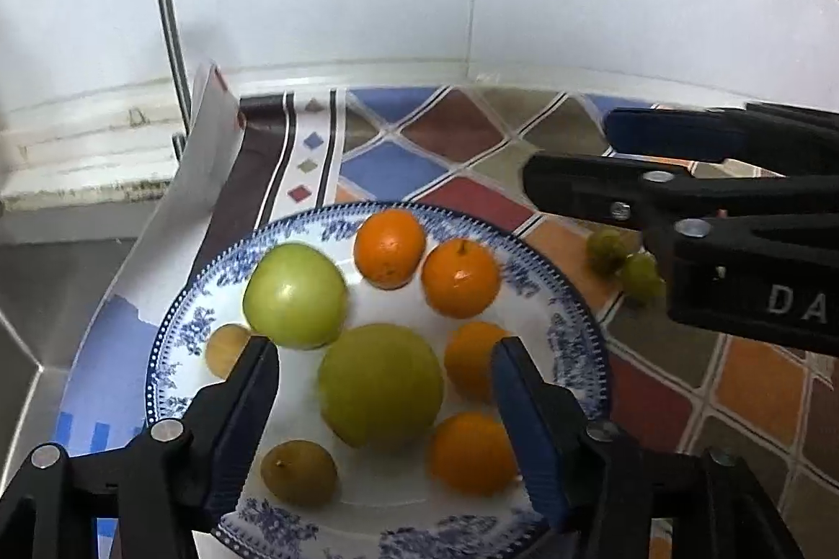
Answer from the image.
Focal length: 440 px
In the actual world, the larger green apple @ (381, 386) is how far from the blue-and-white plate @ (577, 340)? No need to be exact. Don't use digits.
Eleven centimetres.
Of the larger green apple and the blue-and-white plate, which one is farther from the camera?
The blue-and-white plate.
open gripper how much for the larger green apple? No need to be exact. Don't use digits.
Five centimetres.
